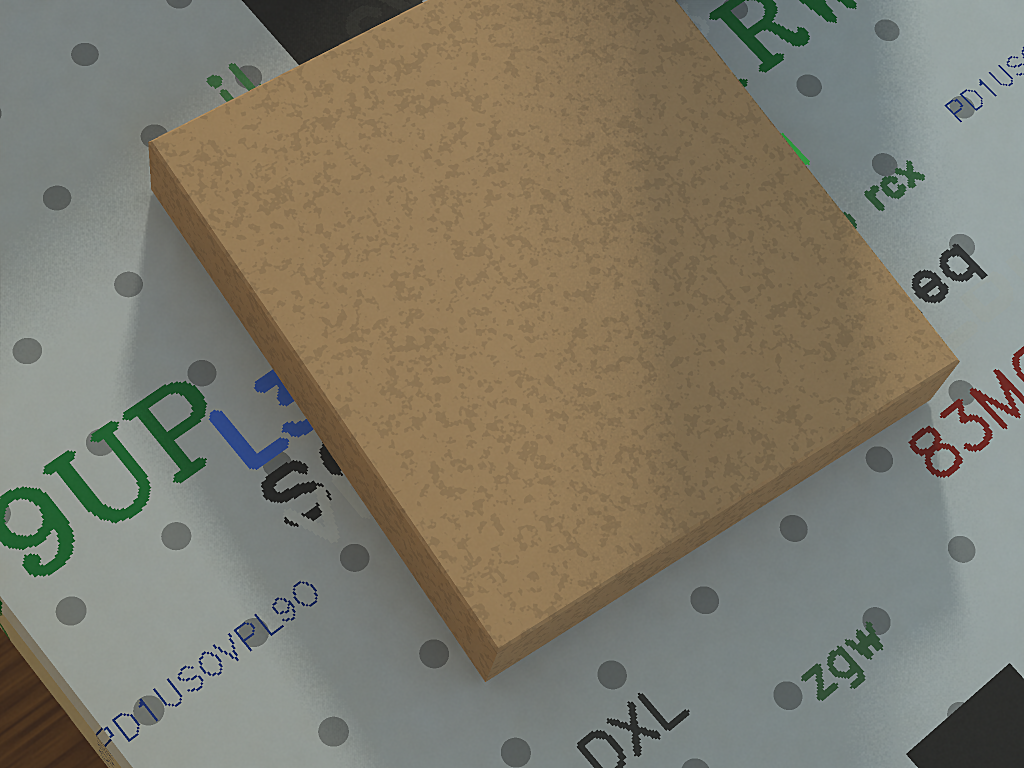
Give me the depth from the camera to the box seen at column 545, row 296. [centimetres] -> 58
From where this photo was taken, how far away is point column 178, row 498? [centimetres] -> 58
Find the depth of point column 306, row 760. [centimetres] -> 55
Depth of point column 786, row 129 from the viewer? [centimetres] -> 65
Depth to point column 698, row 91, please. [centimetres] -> 61
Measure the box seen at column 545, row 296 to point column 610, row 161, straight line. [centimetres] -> 5
